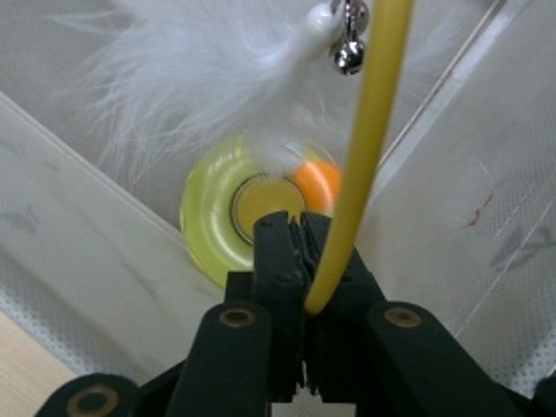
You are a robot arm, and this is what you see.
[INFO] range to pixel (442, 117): 26.3 cm
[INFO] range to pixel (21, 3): 26.6 cm
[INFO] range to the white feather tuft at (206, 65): 26.4 cm
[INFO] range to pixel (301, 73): 26.4 cm
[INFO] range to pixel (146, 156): 26.5 cm
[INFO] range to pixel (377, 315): 7.4 cm
